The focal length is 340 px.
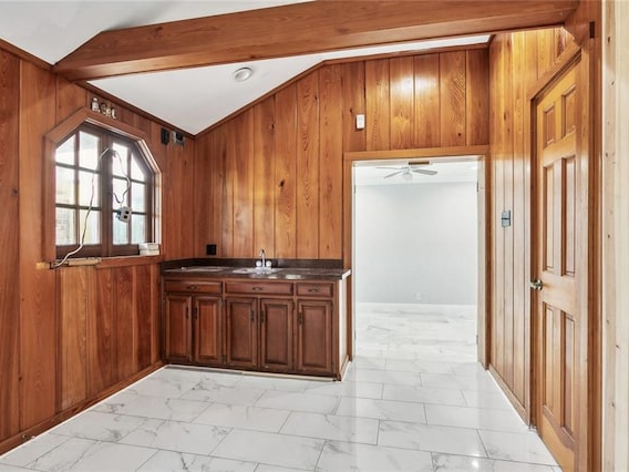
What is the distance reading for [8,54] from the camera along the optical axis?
6.79 feet

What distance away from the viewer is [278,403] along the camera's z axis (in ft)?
8.60

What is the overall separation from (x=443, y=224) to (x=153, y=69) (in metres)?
5.22

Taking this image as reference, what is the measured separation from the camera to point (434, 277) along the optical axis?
241 inches

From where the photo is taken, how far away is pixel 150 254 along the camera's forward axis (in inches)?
127

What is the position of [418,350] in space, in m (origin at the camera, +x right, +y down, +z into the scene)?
(1.19, 1.32, 3.84)

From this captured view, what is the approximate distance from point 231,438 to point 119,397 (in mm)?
1217

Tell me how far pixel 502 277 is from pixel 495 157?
3.56 ft

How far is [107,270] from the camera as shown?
2.79m

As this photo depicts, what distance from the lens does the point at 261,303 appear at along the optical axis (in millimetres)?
3191

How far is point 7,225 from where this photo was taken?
2.07 m

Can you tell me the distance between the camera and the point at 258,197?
376cm

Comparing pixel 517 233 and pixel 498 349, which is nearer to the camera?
pixel 517 233

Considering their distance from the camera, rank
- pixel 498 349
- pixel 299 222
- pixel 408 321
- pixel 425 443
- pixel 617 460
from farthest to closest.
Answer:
pixel 408 321 > pixel 299 222 > pixel 498 349 > pixel 425 443 > pixel 617 460

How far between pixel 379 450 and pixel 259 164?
9.49 ft

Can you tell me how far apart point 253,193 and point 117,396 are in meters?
2.23

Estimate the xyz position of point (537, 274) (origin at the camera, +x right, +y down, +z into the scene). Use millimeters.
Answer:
(1454, 248, 2152)

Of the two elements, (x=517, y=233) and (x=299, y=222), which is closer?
(x=517, y=233)

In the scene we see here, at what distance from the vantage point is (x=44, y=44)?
2.15m

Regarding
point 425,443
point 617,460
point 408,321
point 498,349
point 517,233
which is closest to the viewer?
point 617,460

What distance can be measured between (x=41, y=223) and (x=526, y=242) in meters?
3.26

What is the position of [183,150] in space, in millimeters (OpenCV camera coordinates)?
(-1441, -946, 3752)

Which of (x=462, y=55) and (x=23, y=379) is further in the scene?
(x=462, y=55)
